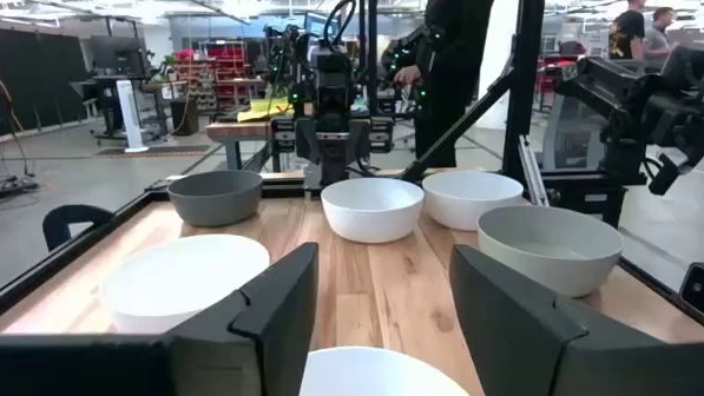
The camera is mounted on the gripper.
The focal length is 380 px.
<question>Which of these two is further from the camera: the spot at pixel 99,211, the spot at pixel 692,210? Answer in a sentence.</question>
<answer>Measured from the camera, the farther of the spot at pixel 99,211 and the spot at pixel 692,210 is the spot at pixel 692,210.</answer>
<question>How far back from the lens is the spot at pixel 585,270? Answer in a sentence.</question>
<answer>The z-distance from the camera to the spot at pixel 585,270 is 0.39 meters.</answer>
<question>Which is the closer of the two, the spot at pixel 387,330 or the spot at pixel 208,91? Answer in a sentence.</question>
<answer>Of the spot at pixel 208,91 and the spot at pixel 387,330, the one nearer the lens is the spot at pixel 387,330.</answer>
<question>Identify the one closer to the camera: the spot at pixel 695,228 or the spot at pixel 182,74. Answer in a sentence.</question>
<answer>The spot at pixel 695,228 and the spot at pixel 182,74 differ in depth, and the closer of them is the spot at pixel 695,228.</answer>
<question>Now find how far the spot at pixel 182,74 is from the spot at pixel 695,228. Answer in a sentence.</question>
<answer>The distance separating the spot at pixel 695,228 and the spot at pixel 182,74 is roughly 5.47 meters.</answer>
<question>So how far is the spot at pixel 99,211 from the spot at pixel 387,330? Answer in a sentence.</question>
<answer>From the spot at pixel 99,211 to the spot at pixel 387,330 it is 0.51 meters.</answer>
